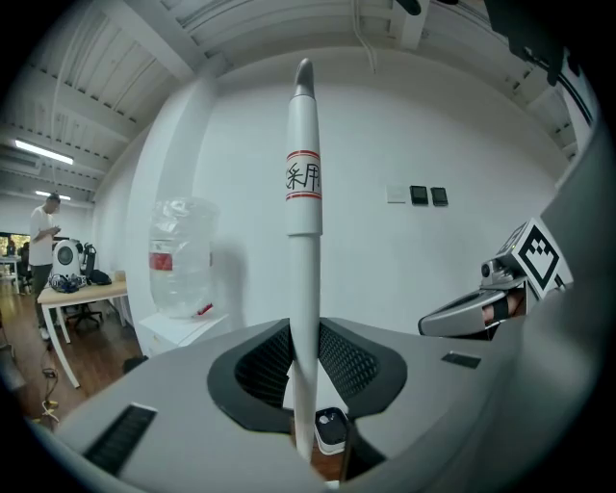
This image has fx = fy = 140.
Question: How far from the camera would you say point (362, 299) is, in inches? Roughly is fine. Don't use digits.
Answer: twenty-four inches

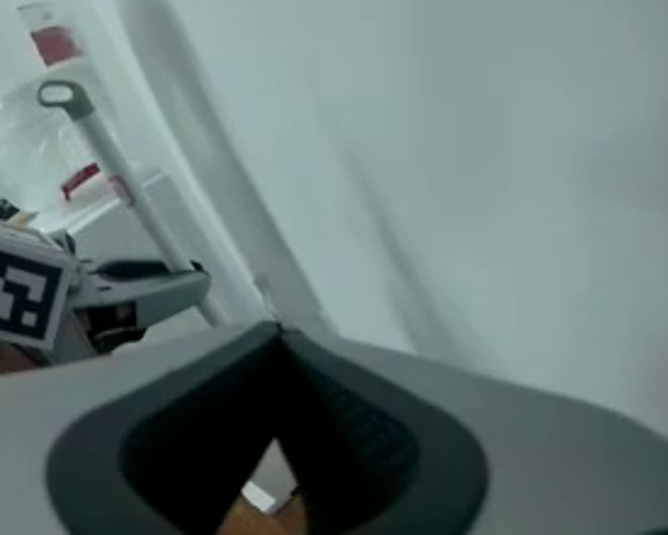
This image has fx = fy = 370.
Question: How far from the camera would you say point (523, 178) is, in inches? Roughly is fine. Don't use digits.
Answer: ten inches

